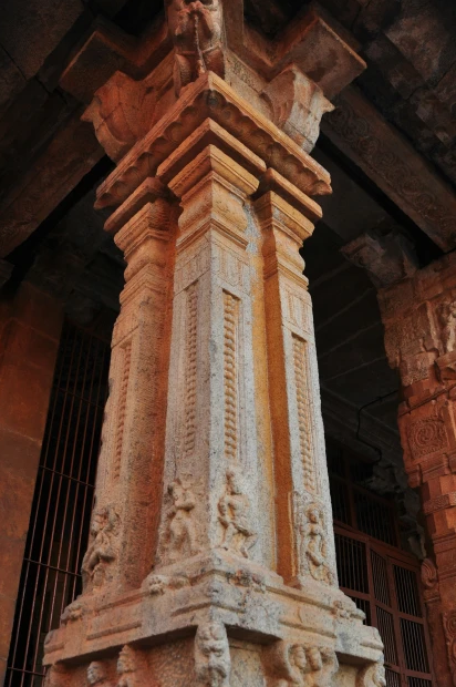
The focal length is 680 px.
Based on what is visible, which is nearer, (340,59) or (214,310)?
(214,310)

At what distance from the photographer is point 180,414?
9.73 ft

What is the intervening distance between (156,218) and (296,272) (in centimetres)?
90

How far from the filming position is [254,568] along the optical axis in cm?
245

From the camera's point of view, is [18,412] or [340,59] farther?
[18,412]

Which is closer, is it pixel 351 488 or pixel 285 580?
pixel 285 580

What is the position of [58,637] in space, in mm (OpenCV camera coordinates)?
(-709, 1226, 2797)

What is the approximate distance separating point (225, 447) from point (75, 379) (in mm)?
4166

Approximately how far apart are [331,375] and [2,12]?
239 inches

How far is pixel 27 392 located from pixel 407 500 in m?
5.95

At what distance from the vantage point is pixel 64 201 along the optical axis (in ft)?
21.0

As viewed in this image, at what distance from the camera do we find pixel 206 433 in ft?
9.04

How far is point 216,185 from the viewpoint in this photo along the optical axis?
373 cm

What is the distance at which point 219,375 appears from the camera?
296 cm

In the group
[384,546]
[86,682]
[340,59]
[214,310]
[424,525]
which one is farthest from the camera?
[384,546]

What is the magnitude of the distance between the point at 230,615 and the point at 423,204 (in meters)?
4.59

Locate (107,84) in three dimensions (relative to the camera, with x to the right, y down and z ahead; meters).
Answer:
(-0.83, -1.78, 4.78)

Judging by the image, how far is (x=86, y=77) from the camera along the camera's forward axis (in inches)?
190

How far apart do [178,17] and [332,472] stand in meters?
6.59

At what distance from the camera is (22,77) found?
487 cm

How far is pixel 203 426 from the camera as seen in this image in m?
2.80

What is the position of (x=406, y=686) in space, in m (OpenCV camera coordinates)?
(1.97, 3.78, 7.42)

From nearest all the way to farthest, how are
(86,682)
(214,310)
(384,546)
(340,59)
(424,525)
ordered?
1. (86,682)
2. (214,310)
3. (340,59)
4. (424,525)
5. (384,546)
